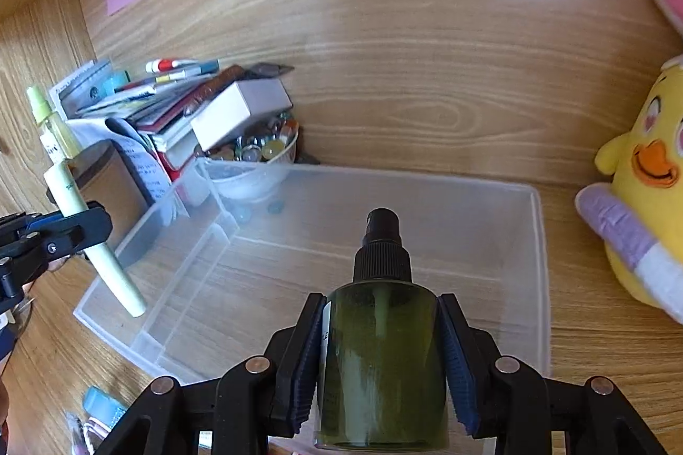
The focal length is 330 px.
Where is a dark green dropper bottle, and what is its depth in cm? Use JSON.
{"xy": [380, 384], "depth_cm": 7.7}
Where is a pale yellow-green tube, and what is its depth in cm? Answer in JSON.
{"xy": [100, 251], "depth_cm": 13.5}
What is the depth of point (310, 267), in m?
0.25
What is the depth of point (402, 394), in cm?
7.6
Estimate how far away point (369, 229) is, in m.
0.13
